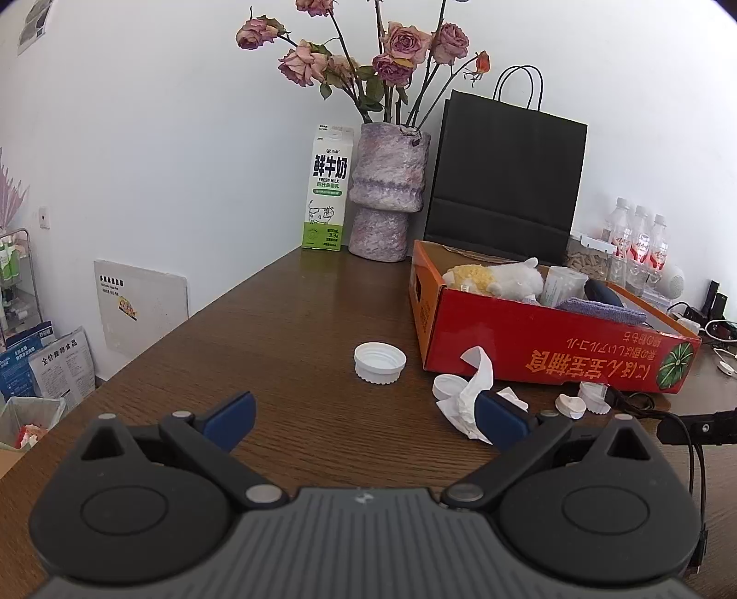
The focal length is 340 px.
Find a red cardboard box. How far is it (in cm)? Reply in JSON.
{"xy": [530, 344], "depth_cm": 25.4}
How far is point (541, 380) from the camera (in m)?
0.267
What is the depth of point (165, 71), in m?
0.628
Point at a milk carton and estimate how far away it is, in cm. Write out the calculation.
Pixel: (331, 150)
Edge pixels: (308, 185), (347, 190)
Size in pixels = √((347 − 308)² + (190 − 185)²) = 39 px
Real size ≈ 7.1 cm
Depth = focal length × real size / size in pixels = 340 × 7.1 / 39 = 61.9 cm
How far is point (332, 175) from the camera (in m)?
0.579
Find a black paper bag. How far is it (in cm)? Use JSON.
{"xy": [507, 169], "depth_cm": 51.4}
